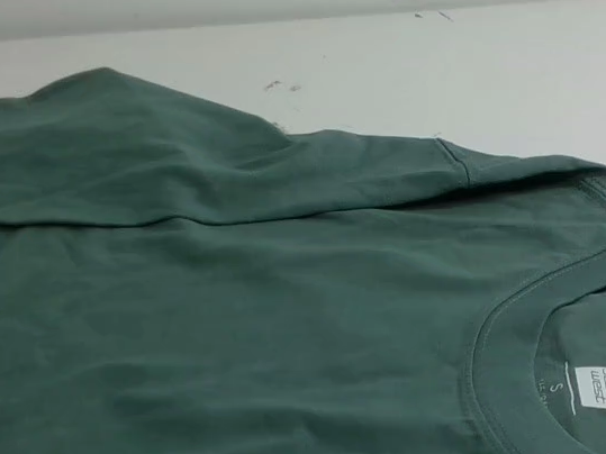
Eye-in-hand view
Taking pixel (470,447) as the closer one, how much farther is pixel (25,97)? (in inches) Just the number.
12.7

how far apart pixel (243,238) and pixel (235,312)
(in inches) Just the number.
2.4

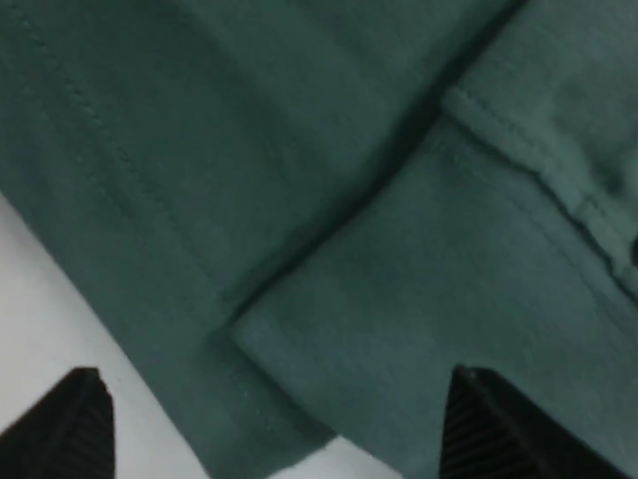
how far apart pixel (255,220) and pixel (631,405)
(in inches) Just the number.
3.1

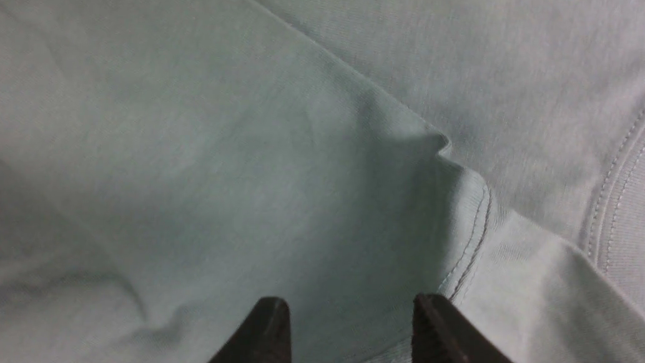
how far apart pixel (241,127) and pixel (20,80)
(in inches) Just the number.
2.8

